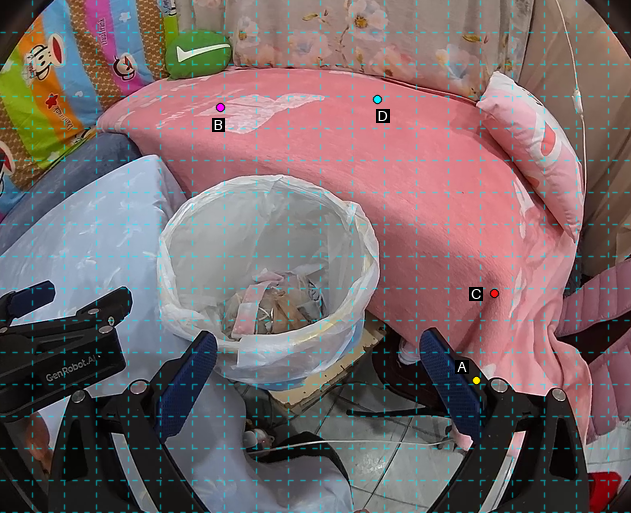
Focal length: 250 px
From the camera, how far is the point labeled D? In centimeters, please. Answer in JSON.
{"estimate_cm": 52.3}
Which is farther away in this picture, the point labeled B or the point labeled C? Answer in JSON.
{"estimate": "point labeled B"}
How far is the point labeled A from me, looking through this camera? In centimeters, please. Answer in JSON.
{"estimate_cm": 6.7}
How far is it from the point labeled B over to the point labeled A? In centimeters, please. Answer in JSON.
{"estimate_cm": 65.9}
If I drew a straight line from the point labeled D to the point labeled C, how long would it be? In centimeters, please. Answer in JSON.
{"estimate_cm": 51.8}
